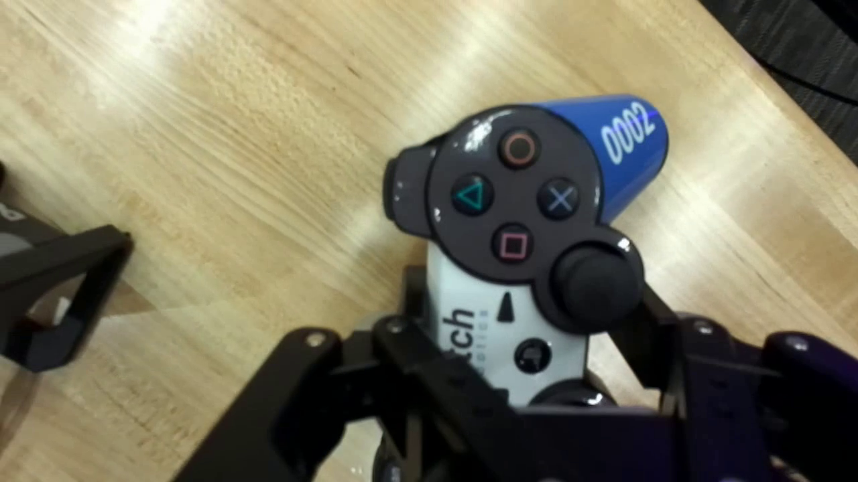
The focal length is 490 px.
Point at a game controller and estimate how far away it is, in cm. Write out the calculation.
Location: (511, 189)
Endpoints: (504, 106), (587, 348)
Apparent size = sqrt((587 - 504)**2 + (348 - 106)**2) = 256 px
True size ~ 7.1 cm
Distance = focal length * true size / apparent size = 490 * 7.1 / 256 = 13.6 cm
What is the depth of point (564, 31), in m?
0.192
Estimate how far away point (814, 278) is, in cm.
20.6
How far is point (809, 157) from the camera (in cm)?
20.0
